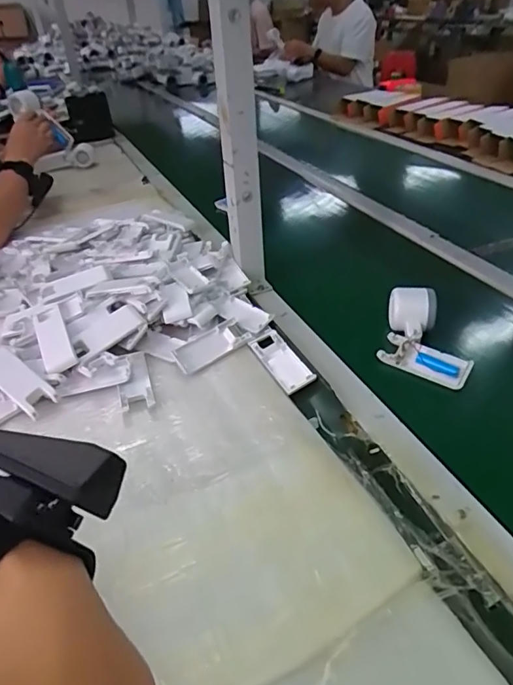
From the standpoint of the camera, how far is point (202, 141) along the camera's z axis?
7.680 feet

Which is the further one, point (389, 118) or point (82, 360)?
point (389, 118)

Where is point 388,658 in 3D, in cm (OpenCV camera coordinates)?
(9.1, 21.8, 36.4)

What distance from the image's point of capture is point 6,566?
0.217m

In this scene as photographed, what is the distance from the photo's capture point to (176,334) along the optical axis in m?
0.684

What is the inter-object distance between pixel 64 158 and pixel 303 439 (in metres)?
1.131

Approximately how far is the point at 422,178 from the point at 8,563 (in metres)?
2.847

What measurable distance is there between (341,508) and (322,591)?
0.074 meters

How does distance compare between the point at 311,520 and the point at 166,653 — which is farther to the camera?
the point at 311,520

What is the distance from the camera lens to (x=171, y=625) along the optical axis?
379mm

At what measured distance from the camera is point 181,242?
0.857 metres

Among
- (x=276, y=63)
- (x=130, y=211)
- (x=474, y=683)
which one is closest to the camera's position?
(x=474, y=683)

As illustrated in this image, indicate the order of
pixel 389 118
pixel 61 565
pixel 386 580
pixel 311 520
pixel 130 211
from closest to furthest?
1. pixel 61 565
2. pixel 386 580
3. pixel 311 520
4. pixel 130 211
5. pixel 389 118

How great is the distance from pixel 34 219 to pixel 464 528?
3.313 feet

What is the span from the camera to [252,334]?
2.155 ft

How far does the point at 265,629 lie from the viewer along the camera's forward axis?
1.243 ft

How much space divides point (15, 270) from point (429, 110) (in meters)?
1.342

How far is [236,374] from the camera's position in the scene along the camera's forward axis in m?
0.610

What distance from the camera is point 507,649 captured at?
0.372 metres

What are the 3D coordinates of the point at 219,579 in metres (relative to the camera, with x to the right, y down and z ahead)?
(-0.029, 0.187, 0.410)

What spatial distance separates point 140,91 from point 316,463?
8.044ft

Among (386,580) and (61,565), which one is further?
(386,580)

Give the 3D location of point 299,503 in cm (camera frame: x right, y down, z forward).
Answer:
(3.8, 14.3, 46.0)
